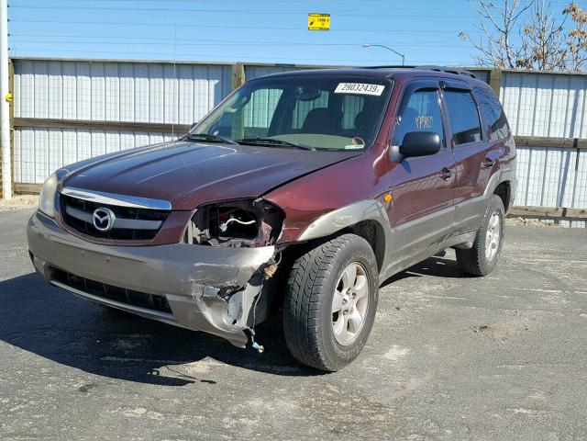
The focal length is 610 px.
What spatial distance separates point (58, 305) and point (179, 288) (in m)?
2.31

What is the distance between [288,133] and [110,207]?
1.59 m

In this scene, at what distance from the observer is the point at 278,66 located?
10289 mm

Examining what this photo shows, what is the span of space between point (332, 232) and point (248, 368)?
1.04 metres

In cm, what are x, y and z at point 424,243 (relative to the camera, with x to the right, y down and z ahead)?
(103, 18, 483)

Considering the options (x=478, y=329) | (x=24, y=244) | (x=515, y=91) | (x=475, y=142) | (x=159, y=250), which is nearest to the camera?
(x=159, y=250)

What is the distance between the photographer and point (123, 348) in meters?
4.14

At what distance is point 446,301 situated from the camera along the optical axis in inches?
218

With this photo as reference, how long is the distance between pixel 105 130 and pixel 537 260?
24.5ft

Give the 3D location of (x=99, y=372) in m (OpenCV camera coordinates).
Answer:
(-1.18, 0.93, 3.75)

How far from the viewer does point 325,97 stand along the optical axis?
4.72 m

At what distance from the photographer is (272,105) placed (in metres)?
4.95

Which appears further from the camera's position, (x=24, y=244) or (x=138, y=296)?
(x=24, y=244)

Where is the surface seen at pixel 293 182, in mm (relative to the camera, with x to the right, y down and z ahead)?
(3, -215, 3475)

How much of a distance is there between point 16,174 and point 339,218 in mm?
9298

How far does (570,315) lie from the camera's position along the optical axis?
205 inches

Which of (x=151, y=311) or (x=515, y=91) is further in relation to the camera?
(x=515, y=91)

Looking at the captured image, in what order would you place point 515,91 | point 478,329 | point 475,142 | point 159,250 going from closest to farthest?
point 159,250, point 478,329, point 475,142, point 515,91

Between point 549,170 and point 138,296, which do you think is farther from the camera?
point 549,170

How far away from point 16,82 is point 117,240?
897 centimetres

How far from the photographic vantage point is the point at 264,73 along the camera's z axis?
1040 cm

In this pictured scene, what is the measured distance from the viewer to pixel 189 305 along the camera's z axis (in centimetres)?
321

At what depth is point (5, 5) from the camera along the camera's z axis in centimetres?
1031
